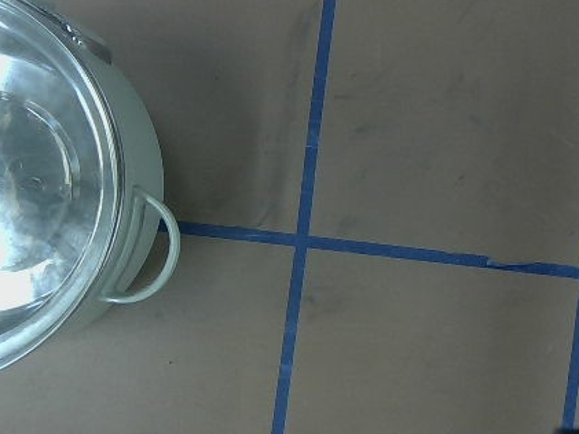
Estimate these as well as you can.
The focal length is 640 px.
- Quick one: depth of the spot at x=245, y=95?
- about 0.506 m
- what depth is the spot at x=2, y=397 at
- about 0.512 m
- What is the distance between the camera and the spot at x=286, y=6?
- about 0.504 m
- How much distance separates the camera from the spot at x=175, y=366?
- about 0.513 m
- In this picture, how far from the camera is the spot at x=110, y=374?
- about 0.513 m
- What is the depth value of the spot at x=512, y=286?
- about 0.513 m
